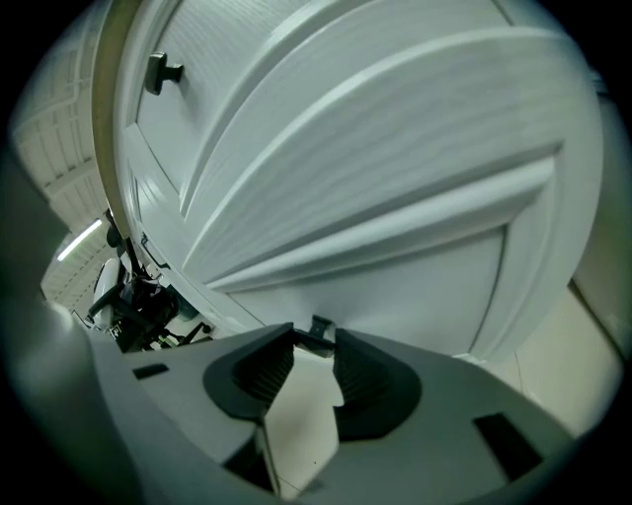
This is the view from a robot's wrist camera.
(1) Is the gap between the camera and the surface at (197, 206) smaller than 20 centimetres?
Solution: Yes
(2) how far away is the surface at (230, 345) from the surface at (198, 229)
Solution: 11.9 centimetres
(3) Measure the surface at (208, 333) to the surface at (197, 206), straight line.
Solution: 124.2 centimetres
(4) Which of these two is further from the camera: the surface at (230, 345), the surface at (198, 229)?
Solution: The surface at (198, 229)
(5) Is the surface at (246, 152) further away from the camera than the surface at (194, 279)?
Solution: No
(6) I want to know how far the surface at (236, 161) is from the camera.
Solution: 6.7 centimetres
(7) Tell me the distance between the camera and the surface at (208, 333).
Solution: 89.3 centimetres
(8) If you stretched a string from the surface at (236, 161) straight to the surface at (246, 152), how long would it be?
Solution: 0.9 centimetres
